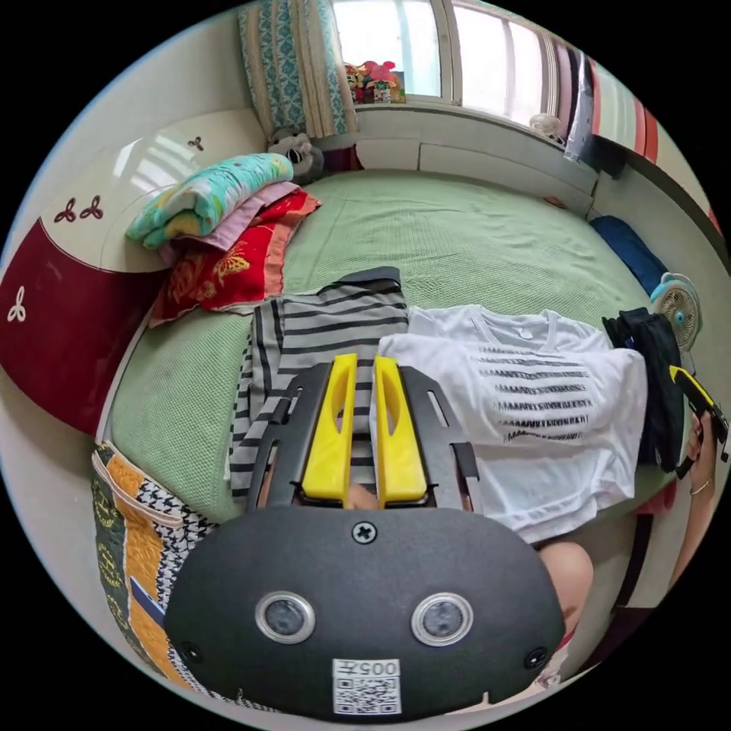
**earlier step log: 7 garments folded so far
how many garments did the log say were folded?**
The log said 7 garments were folded.

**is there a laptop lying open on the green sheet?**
No, there's no laptop on the green sheet.

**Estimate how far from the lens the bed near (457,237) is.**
0.528 metres

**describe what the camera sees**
A fisheye view over a black gripper with yellow fingers shows a striped shirt and a white T-shirt laid on a green-covered bed, with folded bedding on the left, a window behind, and a hand holding another black and yellow tool at the right.

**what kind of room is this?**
It's a bedroom.

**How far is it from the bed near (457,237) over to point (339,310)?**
0.454 metres

